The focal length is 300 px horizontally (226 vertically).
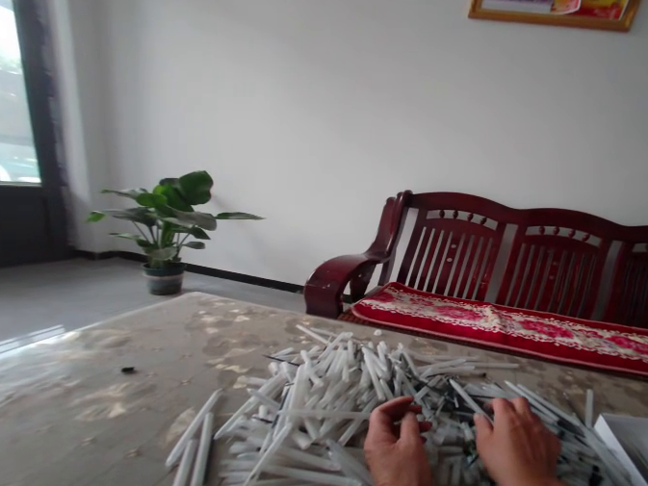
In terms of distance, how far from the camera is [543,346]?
2.571ft

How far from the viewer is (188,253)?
78.22 inches

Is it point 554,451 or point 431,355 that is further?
point 431,355

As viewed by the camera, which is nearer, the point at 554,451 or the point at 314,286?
the point at 554,451

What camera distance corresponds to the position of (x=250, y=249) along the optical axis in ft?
6.452

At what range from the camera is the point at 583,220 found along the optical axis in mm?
1116

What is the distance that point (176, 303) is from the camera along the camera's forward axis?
88.1cm

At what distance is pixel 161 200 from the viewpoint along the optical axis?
6.008 feet

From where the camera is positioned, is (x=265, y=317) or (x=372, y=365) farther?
(x=265, y=317)

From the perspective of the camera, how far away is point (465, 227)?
134.9 cm

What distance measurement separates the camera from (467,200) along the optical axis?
4.453 ft

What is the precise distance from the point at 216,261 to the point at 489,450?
1.882 m

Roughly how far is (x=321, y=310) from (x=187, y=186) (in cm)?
128.9

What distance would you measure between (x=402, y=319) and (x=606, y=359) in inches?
26.96

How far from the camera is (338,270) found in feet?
3.592

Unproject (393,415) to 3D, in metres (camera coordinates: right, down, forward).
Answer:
(0.079, 0.273, 0.346)

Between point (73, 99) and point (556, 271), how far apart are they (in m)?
2.801

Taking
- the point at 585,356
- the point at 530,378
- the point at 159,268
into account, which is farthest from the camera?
the point at 159,268

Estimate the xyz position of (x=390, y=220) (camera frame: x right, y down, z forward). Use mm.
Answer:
(321, -146, 1477)

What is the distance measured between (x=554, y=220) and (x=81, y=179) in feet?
9.111

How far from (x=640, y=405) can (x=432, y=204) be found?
4.051 ft

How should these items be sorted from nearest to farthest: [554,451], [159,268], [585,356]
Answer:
[554,451] < [585,356] < [159,268]

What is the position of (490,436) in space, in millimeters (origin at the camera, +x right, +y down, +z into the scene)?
(181, 298, 294)
